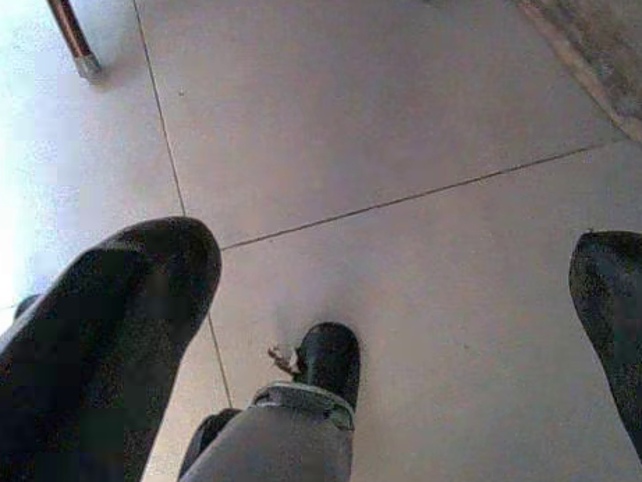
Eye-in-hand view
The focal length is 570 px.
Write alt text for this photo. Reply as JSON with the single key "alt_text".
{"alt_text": "View down onto a pale tiled floor, with dark gripper fingers at the edges and a person's leg and black shoe at the bottom."}
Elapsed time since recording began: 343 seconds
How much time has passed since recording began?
343 seconds
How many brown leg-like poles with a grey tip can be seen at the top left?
There is one.
From this vantage point, how far off is the tiled floor at pixel (361, 82)? In cm, please.
I'd say 64.3 centimetres.
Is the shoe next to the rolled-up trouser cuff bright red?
No, it's black.
